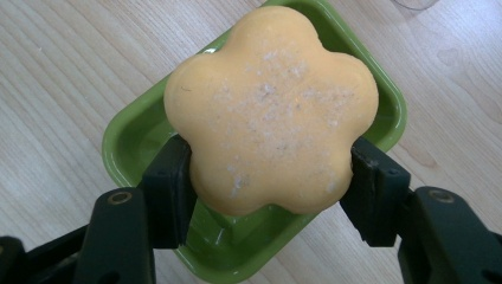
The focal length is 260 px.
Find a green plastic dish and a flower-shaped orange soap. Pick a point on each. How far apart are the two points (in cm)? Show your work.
Green plastic dish: pixel (243, 245), depth: about 11.9 cm
Flower-shaped orange soap: pixel (270, 99), depth: about 6.9 cm
Gap in the image plane: about 6.0 cm
Depth gap = 11.9 - 6.9 = 5.0 cm
Distance = sqrt(gap in the image plane^2 + depth gap^2) = sqrt(6.0^2 + 5.0^2) = 7.8 cm
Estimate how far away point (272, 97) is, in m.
0.07
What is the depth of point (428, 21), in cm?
16.9
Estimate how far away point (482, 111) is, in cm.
16.8
